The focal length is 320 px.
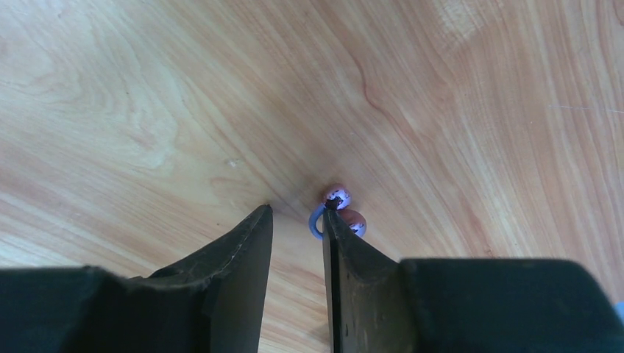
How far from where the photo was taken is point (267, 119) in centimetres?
12.7

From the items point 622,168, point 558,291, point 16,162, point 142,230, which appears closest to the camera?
point 558,291

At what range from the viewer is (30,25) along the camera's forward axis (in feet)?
0.310

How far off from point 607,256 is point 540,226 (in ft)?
0.331

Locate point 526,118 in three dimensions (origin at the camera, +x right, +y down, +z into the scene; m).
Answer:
(0.110, -0.028, 0.157)

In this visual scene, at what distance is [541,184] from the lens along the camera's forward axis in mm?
187

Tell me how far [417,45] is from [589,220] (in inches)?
7.85

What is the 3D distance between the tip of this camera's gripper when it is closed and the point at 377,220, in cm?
4.9

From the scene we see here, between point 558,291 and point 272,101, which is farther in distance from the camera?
point 272,101

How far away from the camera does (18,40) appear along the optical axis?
96mm

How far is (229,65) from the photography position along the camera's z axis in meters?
0.113

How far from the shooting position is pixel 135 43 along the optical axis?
10.3 cm

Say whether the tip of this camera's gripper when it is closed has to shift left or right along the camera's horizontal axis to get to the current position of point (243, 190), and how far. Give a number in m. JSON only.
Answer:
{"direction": "left", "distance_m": 0.024}

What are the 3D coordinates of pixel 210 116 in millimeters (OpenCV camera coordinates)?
(-38, -22, 121)

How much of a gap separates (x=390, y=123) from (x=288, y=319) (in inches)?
5.43

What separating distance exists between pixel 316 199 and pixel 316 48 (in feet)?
0.230

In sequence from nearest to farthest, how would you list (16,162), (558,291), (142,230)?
1. (558,291)
2. (16,162)
3. (142,230)

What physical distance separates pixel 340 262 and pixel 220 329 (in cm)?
3.4

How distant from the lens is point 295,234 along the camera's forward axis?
0.536 feet

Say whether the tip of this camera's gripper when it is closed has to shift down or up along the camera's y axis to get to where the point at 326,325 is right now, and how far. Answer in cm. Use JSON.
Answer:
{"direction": "down", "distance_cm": 8.4}

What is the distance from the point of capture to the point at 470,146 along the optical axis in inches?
6.26

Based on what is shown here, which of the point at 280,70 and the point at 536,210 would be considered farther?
the point at 536,210

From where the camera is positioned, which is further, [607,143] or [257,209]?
[607,143]

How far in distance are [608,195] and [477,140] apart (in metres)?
0.130

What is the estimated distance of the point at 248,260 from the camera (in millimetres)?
95

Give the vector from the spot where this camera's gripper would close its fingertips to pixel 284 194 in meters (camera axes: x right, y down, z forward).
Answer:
(-0.005, -0.009, -0.001)

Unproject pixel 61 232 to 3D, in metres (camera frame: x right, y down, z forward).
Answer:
(-0.105, 0.025, 0.132)
